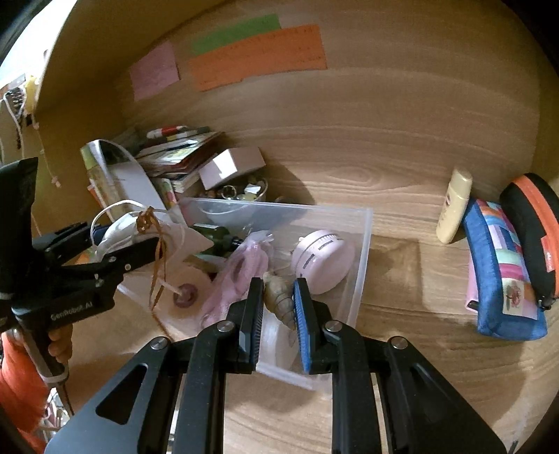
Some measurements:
quick q: the point at (376, 146) under 10 cm from the cam?
1) Yes
2) No
Answer:
2
Okay, the dark green bottle located at (217, 234) versus the bag located at (122, 227): which one's closer to the camera?
1) the dark green bottle
2) the bag
Answer:
2
What's the distance to the bin located at (363, 251) from the camera position?
1) 15.9 cm
2) 10.3 cm
Answer:
1
